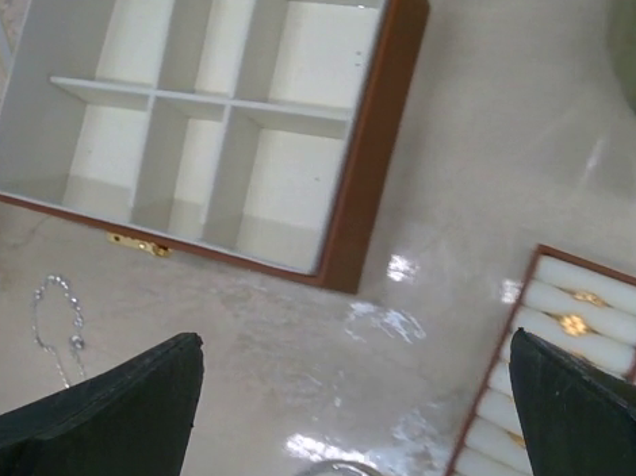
the point at (463, 100) z distance from camera = 29.9 cm
nearer item, the point at (383, 235) vs the point at (535, 467) = the point at (535, 467)
the point at (413, 276) z-depth = 29.1 cm
the point at (383, 235) distance from the point at (140, 33) = 23.0 cm
the point at (410, 260) observed depth = 29.4 cm
shallower of the point at (140, 33) and the point at (156, 359) = the point at (156, 359)
direct distance the point at (535, 467)–the point at (463, 100) = 22.3 cm
